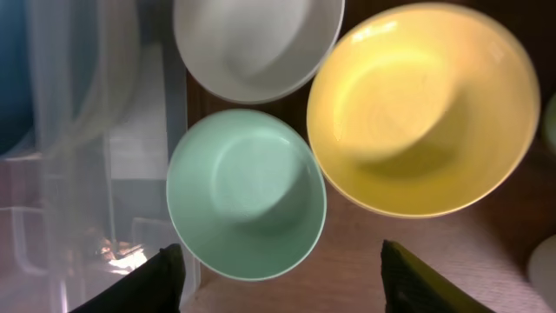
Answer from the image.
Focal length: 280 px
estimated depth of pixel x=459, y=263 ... 20.2 centimeters
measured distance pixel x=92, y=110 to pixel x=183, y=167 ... 13.1 centimeters
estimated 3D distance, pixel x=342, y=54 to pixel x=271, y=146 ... 9.2 centimeters
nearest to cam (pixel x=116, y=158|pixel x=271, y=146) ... Pixel x=271, y=146
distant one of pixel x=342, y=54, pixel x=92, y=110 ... Pixel x=92, y=110
